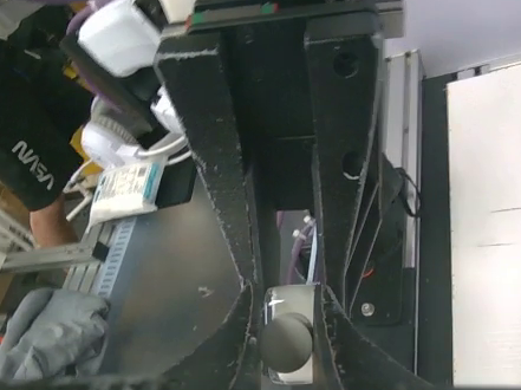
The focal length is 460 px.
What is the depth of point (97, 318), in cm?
62.5
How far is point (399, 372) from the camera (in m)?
0.082
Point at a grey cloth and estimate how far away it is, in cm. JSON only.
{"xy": [54, 337], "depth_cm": 59.3}
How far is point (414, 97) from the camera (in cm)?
62.0
